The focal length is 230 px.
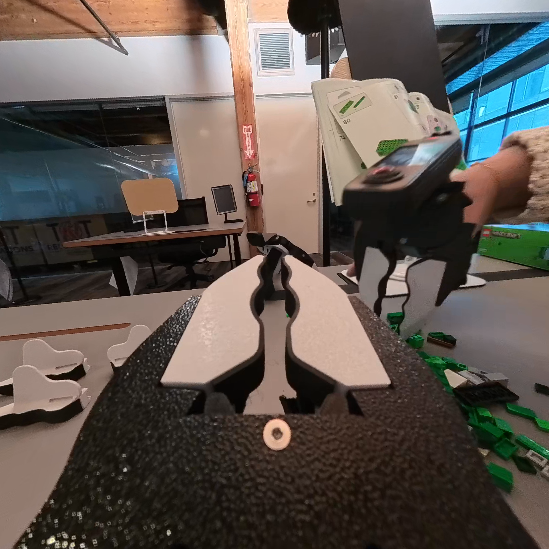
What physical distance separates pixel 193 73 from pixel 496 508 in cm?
427.0

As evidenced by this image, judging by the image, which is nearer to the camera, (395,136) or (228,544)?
(228,544)

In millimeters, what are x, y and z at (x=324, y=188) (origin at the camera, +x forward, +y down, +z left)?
(1524, -572, -332)

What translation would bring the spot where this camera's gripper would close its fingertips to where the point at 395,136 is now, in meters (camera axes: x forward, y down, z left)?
(0.184, -0.187, -0.171)

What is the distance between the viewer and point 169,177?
3.653 meters

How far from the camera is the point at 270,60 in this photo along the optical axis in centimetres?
312.8

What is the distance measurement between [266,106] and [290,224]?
1721mm

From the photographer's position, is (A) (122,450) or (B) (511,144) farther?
(B) (511,144)

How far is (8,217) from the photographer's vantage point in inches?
143.18

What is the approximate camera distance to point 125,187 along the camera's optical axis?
1563mm

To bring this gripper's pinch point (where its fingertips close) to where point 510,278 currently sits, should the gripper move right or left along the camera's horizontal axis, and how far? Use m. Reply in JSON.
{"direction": "right", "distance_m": 0.452}

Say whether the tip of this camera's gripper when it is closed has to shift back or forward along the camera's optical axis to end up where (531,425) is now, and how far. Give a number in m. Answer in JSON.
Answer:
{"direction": "forward", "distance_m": 0.025}

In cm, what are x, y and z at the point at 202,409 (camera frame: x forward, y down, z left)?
(6.1, 3.6, 1.9)

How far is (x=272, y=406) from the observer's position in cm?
19.9

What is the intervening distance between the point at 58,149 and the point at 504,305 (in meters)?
5.108

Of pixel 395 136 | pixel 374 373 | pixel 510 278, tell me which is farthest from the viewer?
pixel 510 278

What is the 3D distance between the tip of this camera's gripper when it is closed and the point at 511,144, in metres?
0.249

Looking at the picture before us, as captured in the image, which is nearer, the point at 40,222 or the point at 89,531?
the point at 89,531

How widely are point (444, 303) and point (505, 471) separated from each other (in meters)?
0.270

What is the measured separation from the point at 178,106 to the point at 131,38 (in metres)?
0.867

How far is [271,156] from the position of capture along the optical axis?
3.542 metres

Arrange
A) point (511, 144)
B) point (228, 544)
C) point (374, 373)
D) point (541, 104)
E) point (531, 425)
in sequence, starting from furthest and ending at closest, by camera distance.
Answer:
point (541, 104) > point (511, 144) > point (531, 425) > point (374, 373) > point (228, 544)

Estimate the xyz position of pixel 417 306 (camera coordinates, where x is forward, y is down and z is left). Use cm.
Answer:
(21.3, 2.9, -13.2)

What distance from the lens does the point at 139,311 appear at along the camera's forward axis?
1.580ft

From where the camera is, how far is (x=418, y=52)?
437 millimetres

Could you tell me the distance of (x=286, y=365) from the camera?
0.078 metres

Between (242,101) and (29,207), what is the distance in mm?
3880
